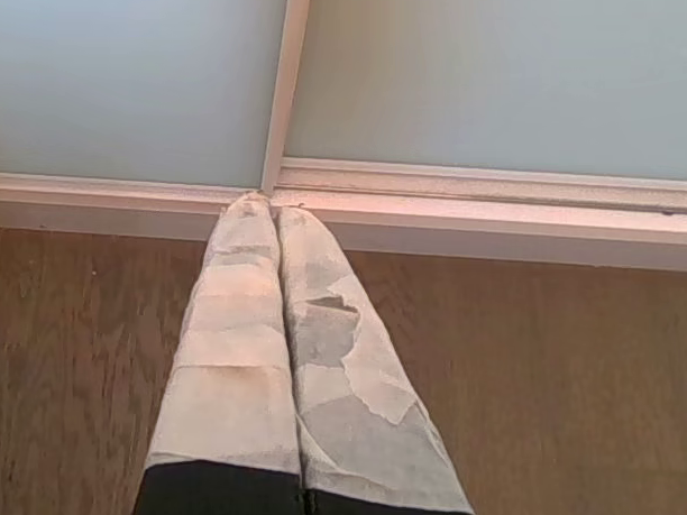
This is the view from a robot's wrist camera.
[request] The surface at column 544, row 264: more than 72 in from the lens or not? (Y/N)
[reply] N.
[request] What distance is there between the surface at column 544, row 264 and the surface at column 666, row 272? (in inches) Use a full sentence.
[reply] The distance separating the surface at column 544, row 264 and the surface at column 666, row 272 is roughly 5.6 in.
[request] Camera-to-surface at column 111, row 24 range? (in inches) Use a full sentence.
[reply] The scene depth at the surface at column 111, row 24 is 20.7 in.
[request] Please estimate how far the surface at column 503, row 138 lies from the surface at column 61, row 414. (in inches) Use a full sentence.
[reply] The surface at column 503, row 138 and the surface at column 61, row 414 sit about 19.5 in from each other.
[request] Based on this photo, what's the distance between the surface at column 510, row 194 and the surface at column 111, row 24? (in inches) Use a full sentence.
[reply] Measured point to point, the surface at column 510, row 194 and the surface at column 111, row 24 are 16.8 in apart.
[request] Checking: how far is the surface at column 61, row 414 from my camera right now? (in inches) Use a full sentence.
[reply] From the lens, the surface at column 61, row 414 is about 27.1 in away.
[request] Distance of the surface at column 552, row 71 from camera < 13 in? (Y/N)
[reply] N.
